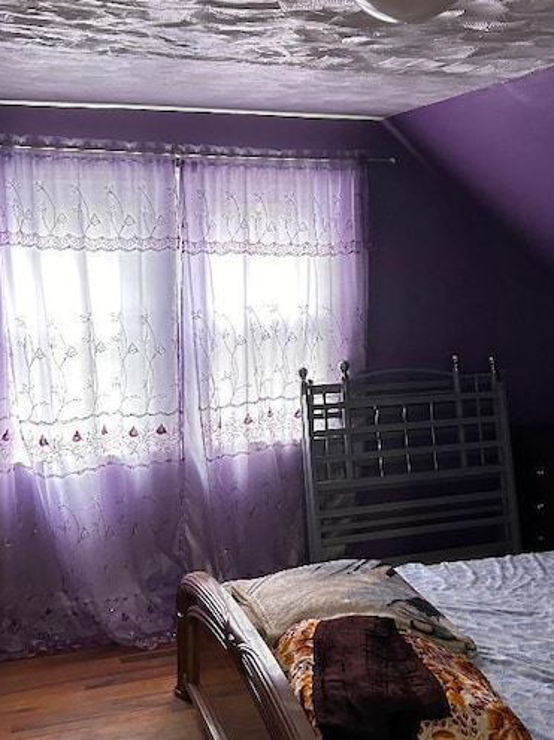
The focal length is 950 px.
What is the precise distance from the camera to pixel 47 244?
13.6 feet

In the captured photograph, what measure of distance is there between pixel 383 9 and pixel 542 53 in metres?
1.29

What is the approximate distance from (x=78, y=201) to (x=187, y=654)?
1948 mm

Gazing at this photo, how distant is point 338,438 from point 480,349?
958mm

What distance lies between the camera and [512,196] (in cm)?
440

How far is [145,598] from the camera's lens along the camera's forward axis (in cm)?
450

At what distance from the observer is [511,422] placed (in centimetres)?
503

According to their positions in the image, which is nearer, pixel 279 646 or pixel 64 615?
pixel 279 646

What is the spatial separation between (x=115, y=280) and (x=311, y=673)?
7.17ft

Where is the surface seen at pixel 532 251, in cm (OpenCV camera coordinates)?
(134, -62, 489)

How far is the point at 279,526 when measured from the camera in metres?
4.66

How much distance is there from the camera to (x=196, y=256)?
172 inches

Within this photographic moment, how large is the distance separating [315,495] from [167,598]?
83 centimetres

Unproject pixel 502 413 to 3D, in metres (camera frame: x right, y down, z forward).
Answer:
(1.13, 0.22, 4.73)

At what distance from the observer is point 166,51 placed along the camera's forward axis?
2.95 meters

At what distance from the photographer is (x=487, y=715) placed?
248cm

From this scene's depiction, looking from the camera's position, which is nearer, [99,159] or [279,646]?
[279,646]

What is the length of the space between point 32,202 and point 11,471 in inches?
46.4

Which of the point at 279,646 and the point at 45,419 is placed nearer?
the point at 279,646

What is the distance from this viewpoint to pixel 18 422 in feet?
14.0

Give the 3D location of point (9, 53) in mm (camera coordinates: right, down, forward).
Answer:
(-847, -1004, 2984)
